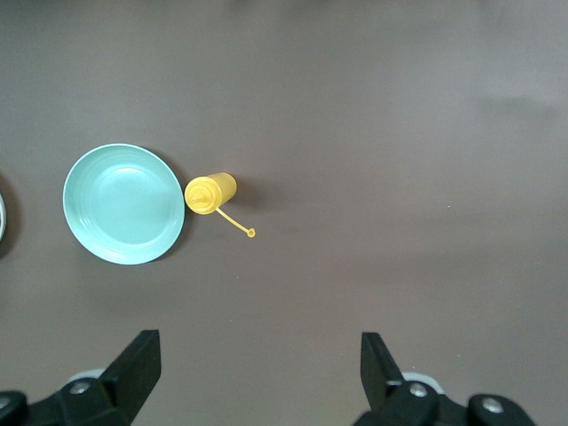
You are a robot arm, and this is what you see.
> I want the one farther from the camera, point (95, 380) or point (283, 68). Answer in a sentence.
Checking point (95, 380) against point (283, 68), the farther from the camera turns out to be point (283, 68).
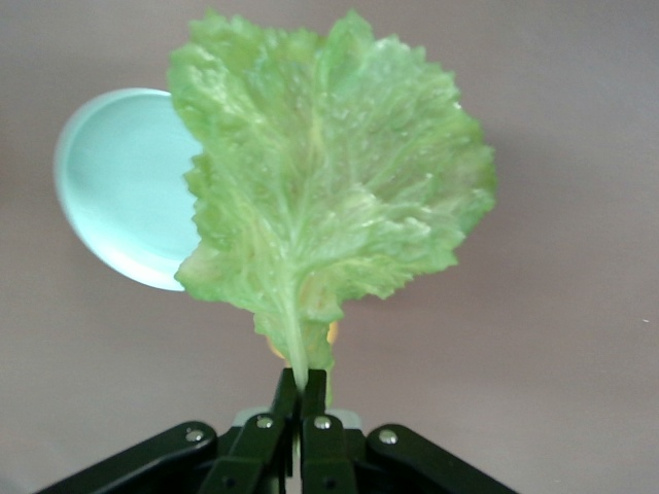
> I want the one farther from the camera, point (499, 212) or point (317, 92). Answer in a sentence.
Checking point (499, 212) against point (317, 92), the farther from the camera turns out to be point (499, 212).
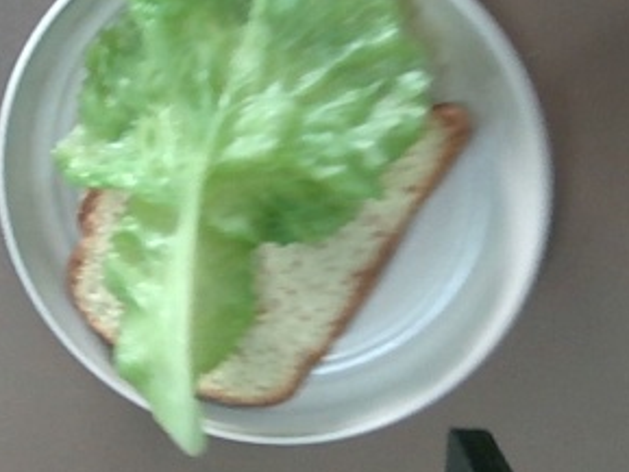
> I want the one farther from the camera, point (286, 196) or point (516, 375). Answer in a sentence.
Checking point (286, 196) against point (516, 375), the farther from the camera turns out to be point (516, 375).
